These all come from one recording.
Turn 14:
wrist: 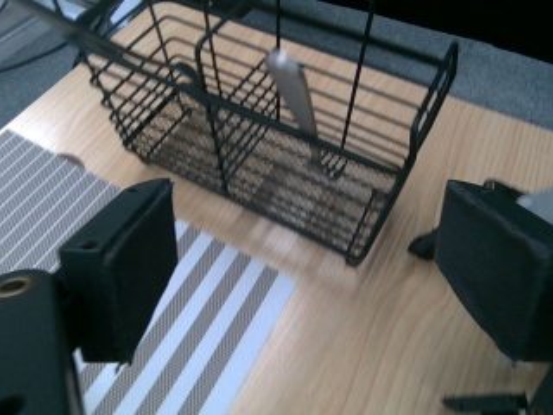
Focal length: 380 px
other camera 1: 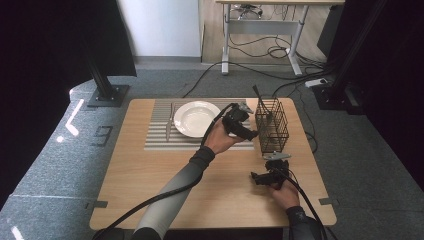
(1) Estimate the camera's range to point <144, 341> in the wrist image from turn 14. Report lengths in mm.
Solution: From where the picture was taken, point <144, 341> in the wrist image from turn 14 is about 249 millimeters away.
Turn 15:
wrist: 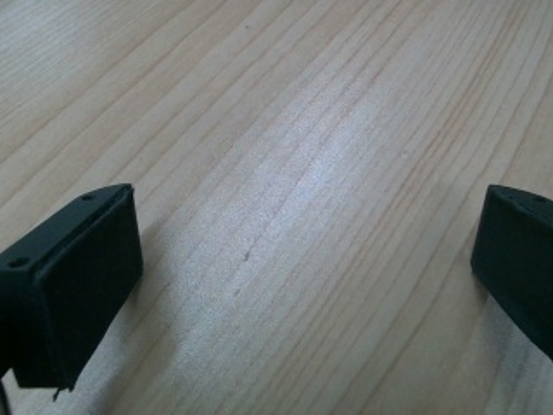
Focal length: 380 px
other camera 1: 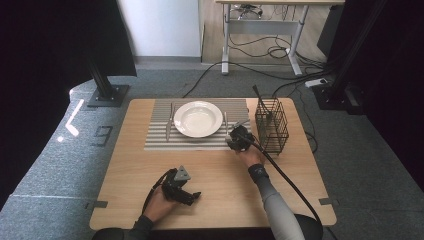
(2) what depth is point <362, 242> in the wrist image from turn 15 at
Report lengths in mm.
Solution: The camera depth at point <362, 242> in the wrist image from turn 15 is 106 millimeters.
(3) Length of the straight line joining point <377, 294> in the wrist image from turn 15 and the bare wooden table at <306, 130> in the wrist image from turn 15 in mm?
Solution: Going straight from point <377, 294> in the wrist image from turn 15 to the bare wooden table at <306, 130> in the wrist image from turn 15 covers 55 millimeters.
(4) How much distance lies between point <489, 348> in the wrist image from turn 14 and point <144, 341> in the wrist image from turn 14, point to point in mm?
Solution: The vector from point <489, 348> in the wrist image from turn 14 to point <144, 341> in the wrist image from turn 14 has a length of 229 millimeters.
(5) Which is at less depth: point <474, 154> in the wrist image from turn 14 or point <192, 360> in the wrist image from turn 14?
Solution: Looking at point <474, 154> in the wrist image from turn 14 and point <192, 360> in the wrist image from turn 14, the camera sits closer to point <192, 360> in the wrist image from turn 14.
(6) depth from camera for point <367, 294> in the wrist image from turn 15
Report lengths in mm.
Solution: Relative to the camera, point <367, 294> in the wrist image from turn 15 sits at a depth of 101 millimeters.
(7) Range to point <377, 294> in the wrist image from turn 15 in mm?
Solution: In camera coordinates, point <377, 294> in the wrist image from turn 15 has a depth of 101 millimeters.
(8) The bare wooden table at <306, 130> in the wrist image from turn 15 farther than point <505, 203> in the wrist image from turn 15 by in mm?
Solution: The distance from the camera to the bare wooden table at <306, 130> in the wrist image from turn 15 minus the distance to point <505, 203> in the wrist image from turn 15 comes out to 40 millimeters.
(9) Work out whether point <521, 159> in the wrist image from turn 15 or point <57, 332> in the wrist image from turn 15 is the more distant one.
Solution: Between point <521, 159> in the wrist image from turn 15 and point <57, 332> in the wrist image from turn 15, the more distant from the lens is point <521, 159> in the wrist image from turn 15.
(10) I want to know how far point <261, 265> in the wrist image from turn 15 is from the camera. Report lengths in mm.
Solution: Seen from the camera, point <261, 265> in the wrist image from turn 15 lies at a depth of 103 millimeters.
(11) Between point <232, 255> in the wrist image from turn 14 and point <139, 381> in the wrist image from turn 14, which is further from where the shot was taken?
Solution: Of point <139, 381> in the wrist image from turn 14 and point <232, 255> in the wrist image from turn 14, the more distant from the viewpoint is point <232, 255> in the wrist image from turn 14.
